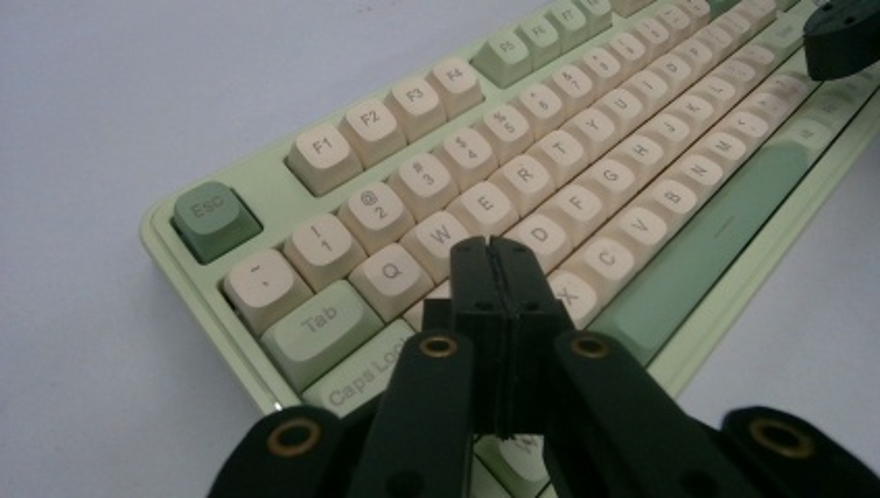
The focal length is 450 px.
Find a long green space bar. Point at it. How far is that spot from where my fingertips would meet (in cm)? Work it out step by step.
Where the fingertips would meet: at (478, 279), depth ≈ 11.4 cm
Long green space bar: at (646, 314), depth ≈ 12.8 cm
Ahead = object depth - fingertip depth = 12.8 - 11.4 = 1.4 cm
Right of the fingertips ≈ 4.9 cm
Down from the fingertips ≈ 1.1 cm
Straight-line distance = √(ahead² + right² + down²) = √(1.4² + 4.9² + 1.1²) = 5.2 cm
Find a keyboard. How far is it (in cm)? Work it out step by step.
Pixel: (625, 135)
Opposite edges: (141, 226), (835, 183)
Apparent size = √((835 - 141)² + (226 - 183)²) = 695 px
Physical size ≈ 24.3 cm
Depth = focal length × physical size / apparent size = 450 × 24.3 / 695 = 15.7 cm
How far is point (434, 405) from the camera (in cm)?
5.8
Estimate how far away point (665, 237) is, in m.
0.143
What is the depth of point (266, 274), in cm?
11.8
